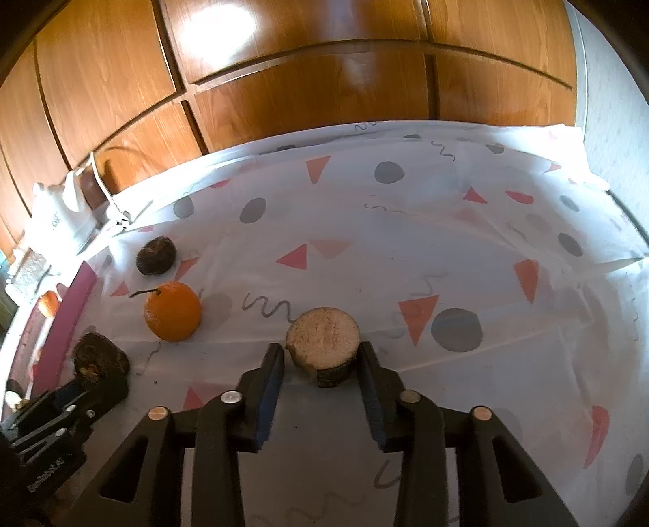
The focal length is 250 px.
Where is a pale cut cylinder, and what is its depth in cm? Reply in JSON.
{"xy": [323, 341], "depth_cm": 10.8}
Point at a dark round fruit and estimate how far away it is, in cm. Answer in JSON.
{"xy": [156, 257], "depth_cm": 19.1}
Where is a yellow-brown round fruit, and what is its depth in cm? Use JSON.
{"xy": [172, 308], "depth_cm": 13.3}
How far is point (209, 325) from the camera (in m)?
0.151
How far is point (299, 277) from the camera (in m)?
0.167
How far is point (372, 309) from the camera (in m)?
0.139
